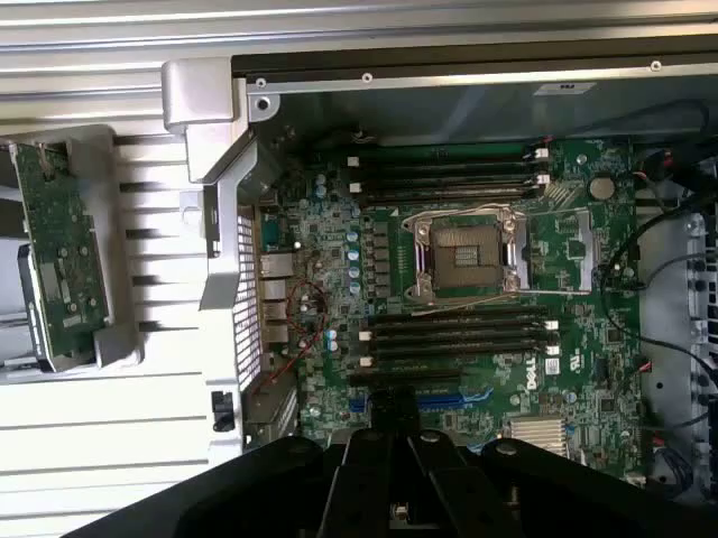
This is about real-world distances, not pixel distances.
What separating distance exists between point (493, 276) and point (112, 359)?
1.021ft

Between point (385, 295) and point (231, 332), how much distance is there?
0.167m

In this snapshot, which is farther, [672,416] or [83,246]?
[672,416]

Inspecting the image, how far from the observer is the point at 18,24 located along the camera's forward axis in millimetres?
370

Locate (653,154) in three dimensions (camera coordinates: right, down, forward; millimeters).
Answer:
(238, -97, 352)

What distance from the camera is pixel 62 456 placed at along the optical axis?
37.8 cm

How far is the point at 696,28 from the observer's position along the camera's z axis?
0.349 m

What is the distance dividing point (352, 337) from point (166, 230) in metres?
0.182

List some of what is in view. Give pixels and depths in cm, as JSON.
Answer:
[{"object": "motherboard", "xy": [595, 325], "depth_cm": 36.0}]

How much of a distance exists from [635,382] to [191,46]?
46.3cm

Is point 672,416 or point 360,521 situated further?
point 672,416

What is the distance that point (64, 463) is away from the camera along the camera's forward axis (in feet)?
1.241

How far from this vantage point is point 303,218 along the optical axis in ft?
1.173

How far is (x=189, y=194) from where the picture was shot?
1.209 ft

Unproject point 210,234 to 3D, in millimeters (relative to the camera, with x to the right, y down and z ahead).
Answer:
(-75, -20, 225)

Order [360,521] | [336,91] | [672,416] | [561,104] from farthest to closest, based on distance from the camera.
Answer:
[672,416] > [561,104] > [336,91] > [360,521]

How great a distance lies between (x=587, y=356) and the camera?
1.185 feet

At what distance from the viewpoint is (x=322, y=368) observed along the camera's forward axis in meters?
0.361
